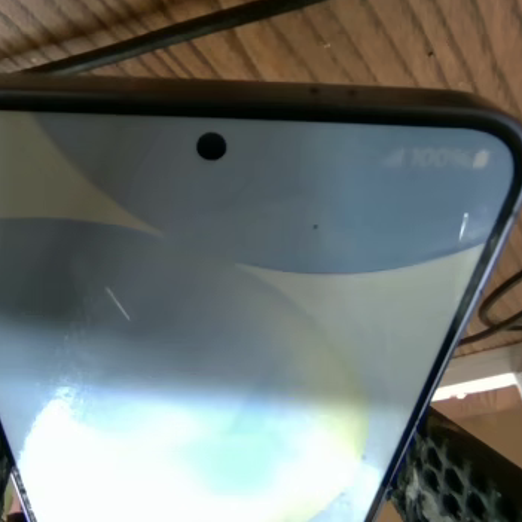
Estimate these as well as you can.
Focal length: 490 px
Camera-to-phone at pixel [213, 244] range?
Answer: Approx. 2.6 inches.
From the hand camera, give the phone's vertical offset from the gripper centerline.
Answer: 1.8 inches up.
